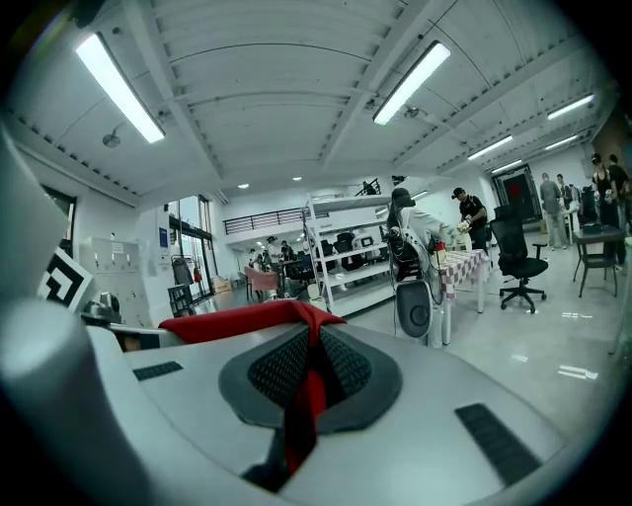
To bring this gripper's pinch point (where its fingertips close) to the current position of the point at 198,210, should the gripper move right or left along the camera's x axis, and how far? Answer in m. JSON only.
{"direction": "left", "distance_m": 4.491}

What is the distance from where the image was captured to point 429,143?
6.630ft

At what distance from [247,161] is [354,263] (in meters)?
2.675

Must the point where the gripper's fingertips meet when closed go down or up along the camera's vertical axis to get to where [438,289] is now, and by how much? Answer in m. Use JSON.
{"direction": "down", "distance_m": 0.224}

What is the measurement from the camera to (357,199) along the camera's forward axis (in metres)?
2.210

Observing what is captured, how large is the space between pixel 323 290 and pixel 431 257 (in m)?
1.613

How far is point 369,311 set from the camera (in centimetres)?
216.4

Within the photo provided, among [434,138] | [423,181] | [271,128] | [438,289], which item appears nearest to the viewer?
[438,289]

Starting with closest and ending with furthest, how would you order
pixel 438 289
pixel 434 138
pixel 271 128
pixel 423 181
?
pixel 438 289, pixel 271 128, pixel 434 138, pixel 423 181

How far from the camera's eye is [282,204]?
17.852 ft

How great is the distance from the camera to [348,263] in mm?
2970

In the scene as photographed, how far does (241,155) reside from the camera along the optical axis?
1.913 metres

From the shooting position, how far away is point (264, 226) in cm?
526.1

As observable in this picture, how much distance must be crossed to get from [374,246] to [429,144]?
2316 millimetres

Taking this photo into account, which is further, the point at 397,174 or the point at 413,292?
the point at 397,174

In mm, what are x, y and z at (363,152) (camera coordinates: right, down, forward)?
(911, -1994, 2519)

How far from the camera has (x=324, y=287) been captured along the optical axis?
2203 millimetres

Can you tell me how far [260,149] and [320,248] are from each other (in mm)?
1781

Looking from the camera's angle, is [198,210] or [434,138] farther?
[198,210]

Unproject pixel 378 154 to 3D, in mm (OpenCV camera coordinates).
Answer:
(1272, -2068, 2624)

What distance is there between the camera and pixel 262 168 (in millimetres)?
2299

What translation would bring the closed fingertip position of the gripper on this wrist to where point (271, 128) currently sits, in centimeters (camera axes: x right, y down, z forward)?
(-60.8, -171.0, 147.2)

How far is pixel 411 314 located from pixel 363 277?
3.825 ft

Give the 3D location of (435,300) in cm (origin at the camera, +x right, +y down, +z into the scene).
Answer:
(94.1, 37.3, 96.9)

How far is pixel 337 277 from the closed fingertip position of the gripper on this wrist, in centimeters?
224.5

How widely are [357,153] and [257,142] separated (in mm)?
1861

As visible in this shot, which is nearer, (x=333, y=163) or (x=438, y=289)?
(x=438, y=289)
